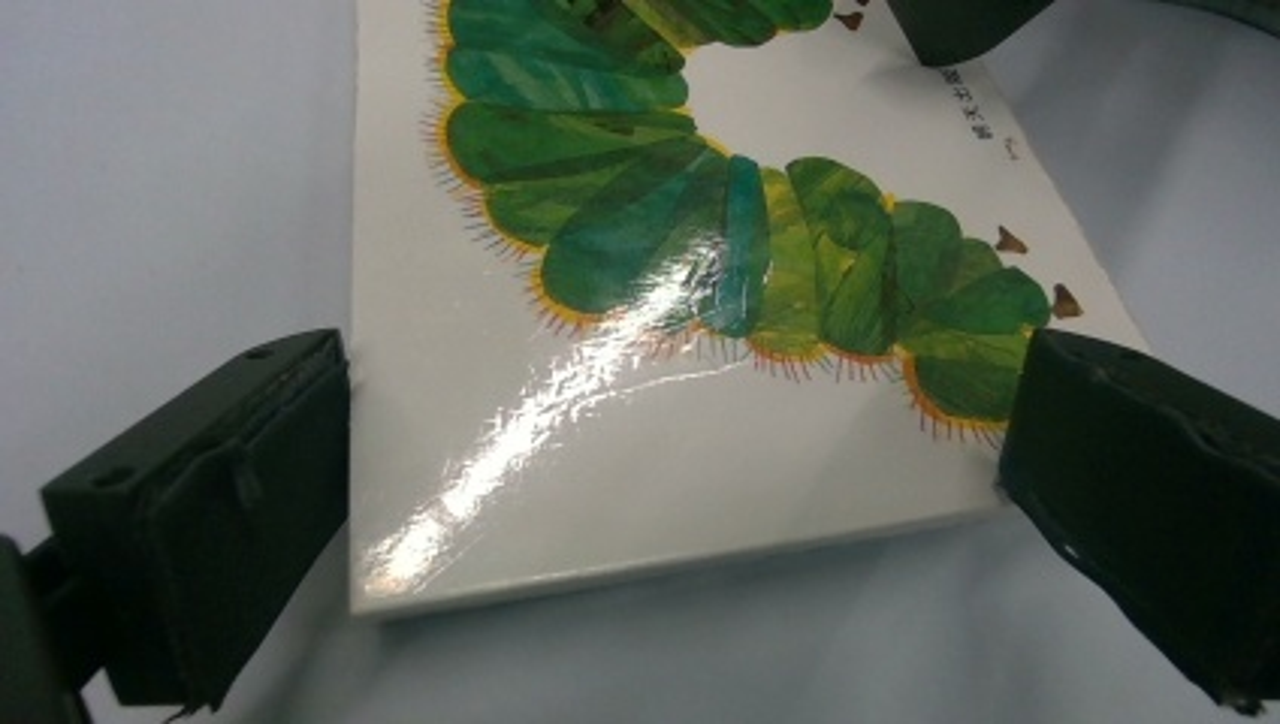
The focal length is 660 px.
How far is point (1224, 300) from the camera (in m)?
0.137
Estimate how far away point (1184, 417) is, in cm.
6.2
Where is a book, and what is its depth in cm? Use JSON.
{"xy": [723, 248], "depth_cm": 10.9}
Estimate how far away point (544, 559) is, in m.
0.085
